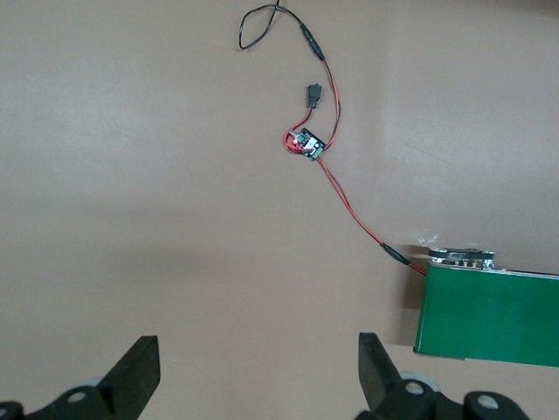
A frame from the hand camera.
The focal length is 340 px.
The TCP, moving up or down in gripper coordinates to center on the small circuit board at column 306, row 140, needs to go 6 in up.
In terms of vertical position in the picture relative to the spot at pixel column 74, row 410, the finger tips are further up.
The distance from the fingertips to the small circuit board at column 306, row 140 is 18 in.
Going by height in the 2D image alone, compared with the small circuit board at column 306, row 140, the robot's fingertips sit lower.
